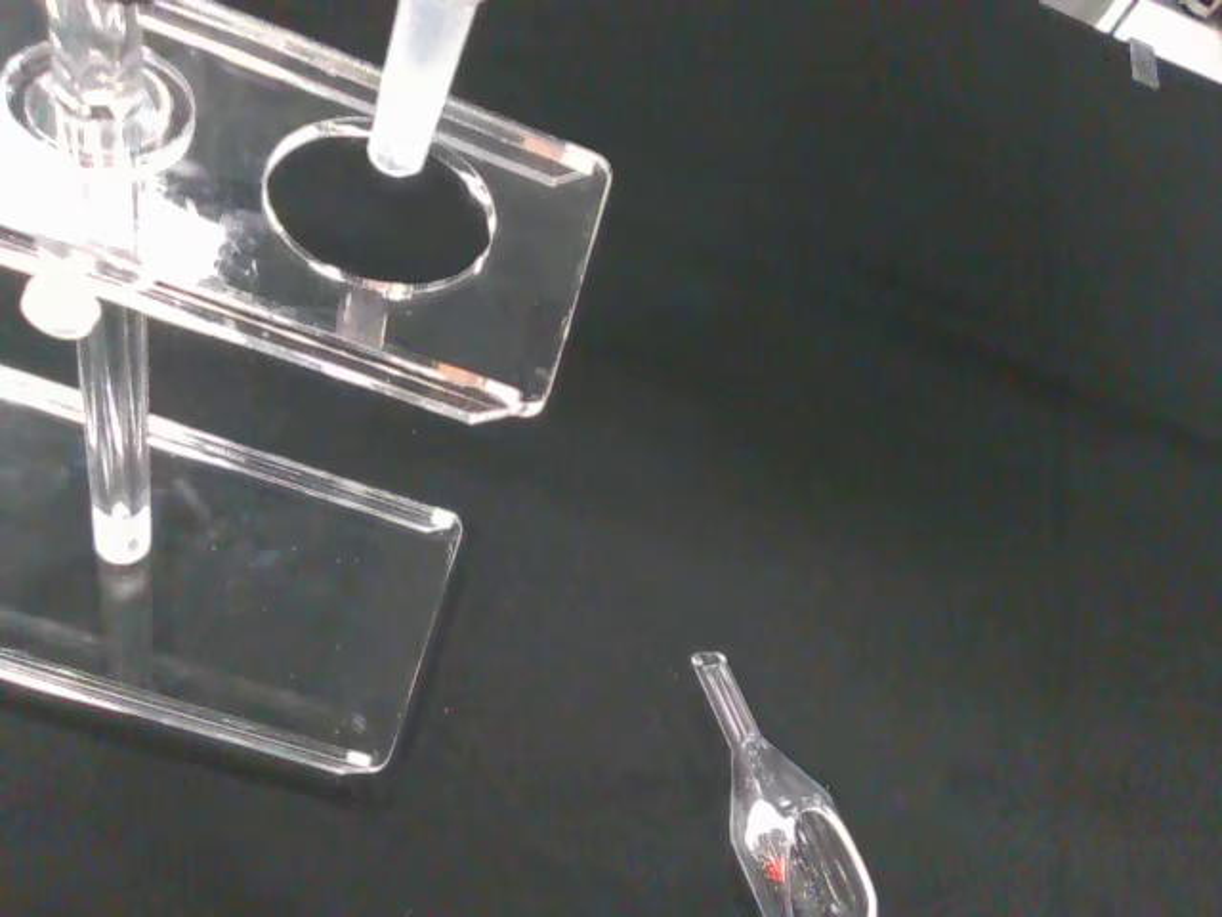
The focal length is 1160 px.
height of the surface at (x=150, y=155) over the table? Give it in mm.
roughly 185 mm
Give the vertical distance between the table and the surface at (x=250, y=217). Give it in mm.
roughly 185 mm
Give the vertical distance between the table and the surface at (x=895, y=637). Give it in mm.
roughly 0 mm
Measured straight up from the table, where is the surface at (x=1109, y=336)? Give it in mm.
roughly 0 mm
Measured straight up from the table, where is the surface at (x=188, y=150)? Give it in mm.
roughly 185 mm
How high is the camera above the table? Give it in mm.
roughly 361 mm
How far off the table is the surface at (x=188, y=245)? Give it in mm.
roughly 185 mm
